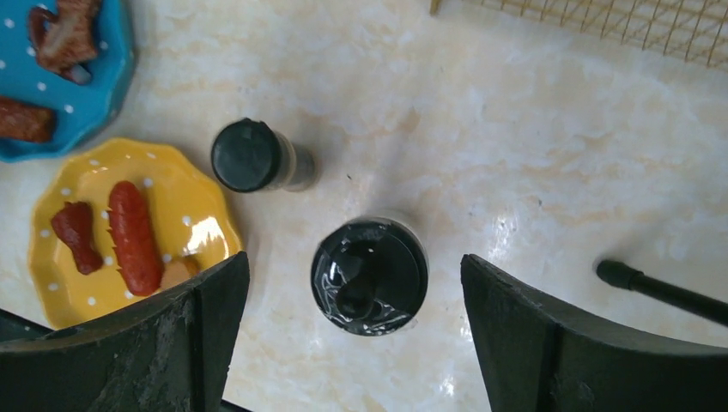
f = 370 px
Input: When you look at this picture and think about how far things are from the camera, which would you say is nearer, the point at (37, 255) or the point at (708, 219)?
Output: The point at (708, 219) is the nearer one.
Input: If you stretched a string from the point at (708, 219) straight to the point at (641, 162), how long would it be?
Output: The distance is about 63 millimetres.
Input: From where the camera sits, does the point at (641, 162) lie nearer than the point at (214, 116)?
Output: Yes.
